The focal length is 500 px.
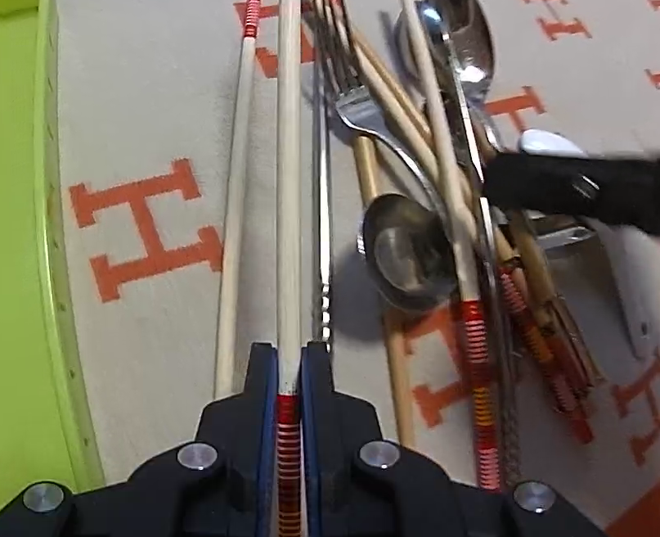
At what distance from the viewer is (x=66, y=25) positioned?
17.8 centimetres

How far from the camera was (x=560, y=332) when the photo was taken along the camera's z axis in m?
0.19

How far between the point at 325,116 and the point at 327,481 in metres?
0.15

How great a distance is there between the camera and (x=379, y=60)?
198mm

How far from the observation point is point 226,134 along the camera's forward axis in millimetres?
184

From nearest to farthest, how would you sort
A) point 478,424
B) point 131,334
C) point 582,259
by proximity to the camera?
point 131,334, point 478,424, point 582,259

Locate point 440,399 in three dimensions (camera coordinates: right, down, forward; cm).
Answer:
(4.1, 4.9, 17.9)

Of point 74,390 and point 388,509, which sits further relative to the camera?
point 74,390

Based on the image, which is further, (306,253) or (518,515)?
(306,253)

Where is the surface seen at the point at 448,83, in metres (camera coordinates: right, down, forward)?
(0.051, -0.077, 0.199)

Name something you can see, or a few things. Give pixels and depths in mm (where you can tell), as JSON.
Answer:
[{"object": "steel spoon", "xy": [460, 33], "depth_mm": 208}, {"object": "pale chopstick", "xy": [289, 115]}, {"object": "matching chopstick", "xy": [240, 164], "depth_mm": 183}, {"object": "beige cloth", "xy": [157, 98], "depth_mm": 180}, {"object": "fork", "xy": [345, 82], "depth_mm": 199}, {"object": "small ladle", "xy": [406, 245], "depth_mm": 173}]

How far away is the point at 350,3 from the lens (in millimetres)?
219

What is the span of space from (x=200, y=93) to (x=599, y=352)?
0.20m

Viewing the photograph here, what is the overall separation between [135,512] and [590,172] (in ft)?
0.45

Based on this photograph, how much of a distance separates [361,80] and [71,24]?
13.0 cm

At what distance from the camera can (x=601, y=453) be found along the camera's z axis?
19.0cm

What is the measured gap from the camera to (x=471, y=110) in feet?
0.67

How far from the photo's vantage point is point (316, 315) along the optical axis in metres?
0.17
